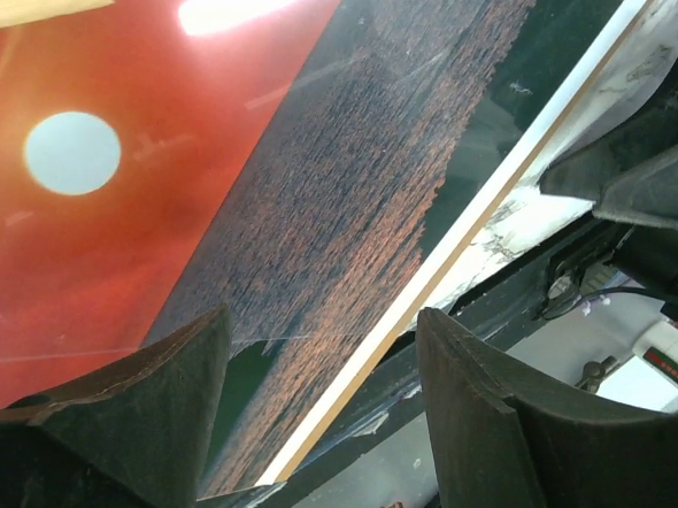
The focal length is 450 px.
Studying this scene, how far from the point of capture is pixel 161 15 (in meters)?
0.12

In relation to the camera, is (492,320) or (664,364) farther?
(664,364)

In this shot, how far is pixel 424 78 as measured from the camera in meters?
0.18

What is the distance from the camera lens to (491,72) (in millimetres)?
200

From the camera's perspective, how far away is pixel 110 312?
17.0 centimetres

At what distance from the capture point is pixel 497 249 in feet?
1.02

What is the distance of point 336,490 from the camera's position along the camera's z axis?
1.385 feet

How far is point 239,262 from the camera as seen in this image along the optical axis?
189 millimetres

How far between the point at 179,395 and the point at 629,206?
20.9cm

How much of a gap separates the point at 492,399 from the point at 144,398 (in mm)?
63

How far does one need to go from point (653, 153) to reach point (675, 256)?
0.14 metres

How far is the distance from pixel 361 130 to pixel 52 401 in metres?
0.14

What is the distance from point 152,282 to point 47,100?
0.07 m

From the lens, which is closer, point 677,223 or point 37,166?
point 37,166

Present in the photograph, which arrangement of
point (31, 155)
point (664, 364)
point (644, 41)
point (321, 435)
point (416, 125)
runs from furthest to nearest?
point (664, 364) > point (321, 435) > point (644, 41) > point (416, 125) > point (31, 155)

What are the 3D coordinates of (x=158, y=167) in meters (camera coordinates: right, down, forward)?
(-0.059, -0.028, 0.147)

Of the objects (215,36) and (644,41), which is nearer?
(215,36)

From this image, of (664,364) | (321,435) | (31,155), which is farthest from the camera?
(664,364)

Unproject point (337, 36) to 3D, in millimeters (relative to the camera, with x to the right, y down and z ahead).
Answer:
(-1, -73, 152)

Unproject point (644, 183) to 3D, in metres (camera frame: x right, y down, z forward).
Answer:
(0.142, -0.033, 0.205)

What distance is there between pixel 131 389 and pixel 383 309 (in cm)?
20.0

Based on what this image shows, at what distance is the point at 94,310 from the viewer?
0.544ft

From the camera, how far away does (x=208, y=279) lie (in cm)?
18.6
